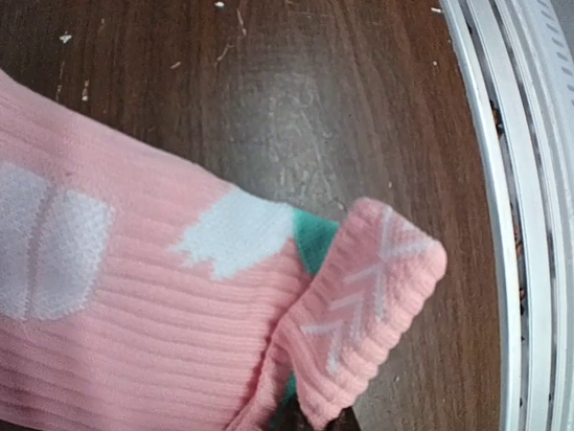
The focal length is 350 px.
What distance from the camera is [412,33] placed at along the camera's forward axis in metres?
0.130

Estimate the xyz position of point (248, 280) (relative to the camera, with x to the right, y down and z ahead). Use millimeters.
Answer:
(-10, 16, 88)

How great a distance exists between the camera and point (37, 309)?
6.9cm

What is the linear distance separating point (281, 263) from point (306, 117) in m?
0.048

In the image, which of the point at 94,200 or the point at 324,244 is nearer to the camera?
the point at 94,200

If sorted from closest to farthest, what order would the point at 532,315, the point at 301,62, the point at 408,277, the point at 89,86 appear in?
1. the point at 408,277
2. the point at 89,86
3. the point at 301,62
4. the point at 532,315

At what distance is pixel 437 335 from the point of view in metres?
0.119

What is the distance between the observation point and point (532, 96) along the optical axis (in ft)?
0.501

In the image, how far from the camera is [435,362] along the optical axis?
0.386 ft

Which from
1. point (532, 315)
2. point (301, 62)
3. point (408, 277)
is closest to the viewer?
point (408, 277)

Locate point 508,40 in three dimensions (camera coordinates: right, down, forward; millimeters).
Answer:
(121, -100, 153)

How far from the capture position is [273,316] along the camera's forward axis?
90mm

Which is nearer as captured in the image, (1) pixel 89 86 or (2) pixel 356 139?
(1) pixel 89 86

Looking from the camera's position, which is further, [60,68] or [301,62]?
[301,62]

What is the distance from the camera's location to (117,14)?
94 millimetres

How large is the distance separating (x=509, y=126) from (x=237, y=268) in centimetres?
14.4

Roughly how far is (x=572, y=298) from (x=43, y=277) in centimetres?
23.3

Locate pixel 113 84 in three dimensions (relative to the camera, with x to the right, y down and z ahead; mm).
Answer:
(-52, -39, 92)

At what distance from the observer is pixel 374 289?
73mm

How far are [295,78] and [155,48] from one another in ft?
0.153

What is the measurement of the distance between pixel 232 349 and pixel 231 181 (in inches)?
1.84

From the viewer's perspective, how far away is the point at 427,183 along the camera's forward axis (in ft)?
0.404

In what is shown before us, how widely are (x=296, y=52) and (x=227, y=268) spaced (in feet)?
0.246
